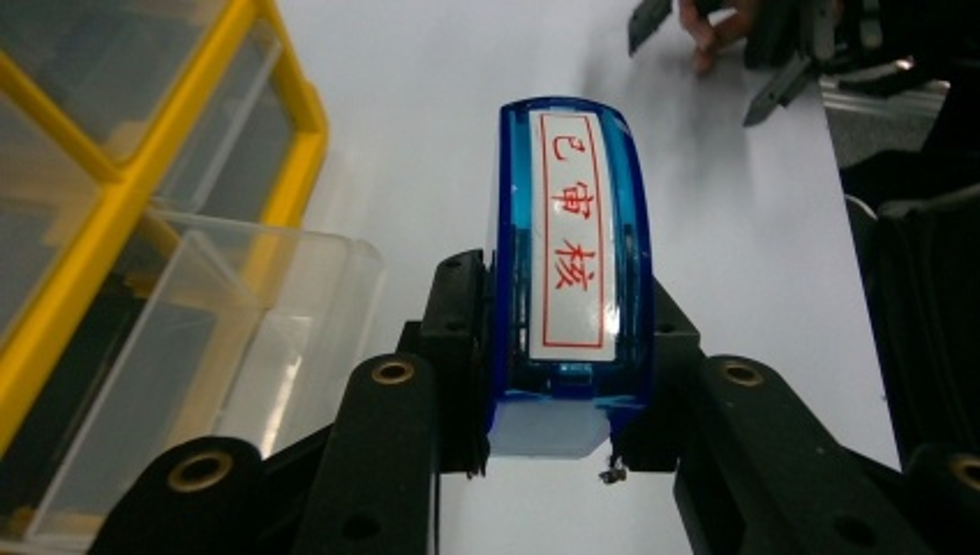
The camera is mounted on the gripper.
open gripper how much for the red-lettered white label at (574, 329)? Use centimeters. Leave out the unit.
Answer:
1.2
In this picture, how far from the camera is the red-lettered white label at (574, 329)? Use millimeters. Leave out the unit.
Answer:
70
